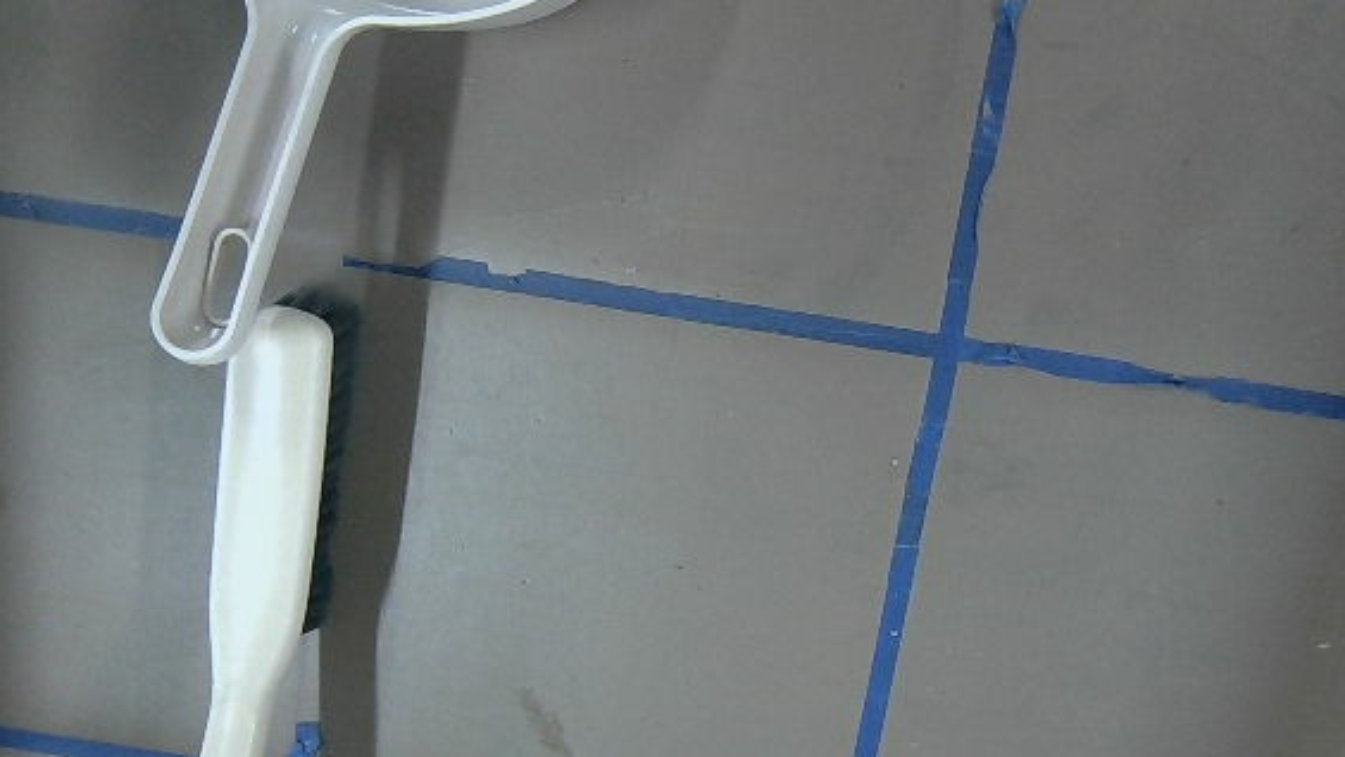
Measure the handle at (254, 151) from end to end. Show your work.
Real size ≈ 12.8 cm
Edge pixels: (187, 361), (301, 5)
Size in pixels = √((301 − 187)² + (361 − 5)²) = 374 px
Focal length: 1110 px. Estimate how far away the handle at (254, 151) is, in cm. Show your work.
Distance = focal length × real size / size in pixels = 1110 × 12.8 / 374 = 38.0 cm
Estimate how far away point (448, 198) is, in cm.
45.0
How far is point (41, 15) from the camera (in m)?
0.45
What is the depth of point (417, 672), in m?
0.49
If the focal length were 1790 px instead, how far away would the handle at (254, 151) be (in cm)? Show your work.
Distance = focal length × real size / size in pixels = 1790 × 12.8 / 374 = 61.3 cm
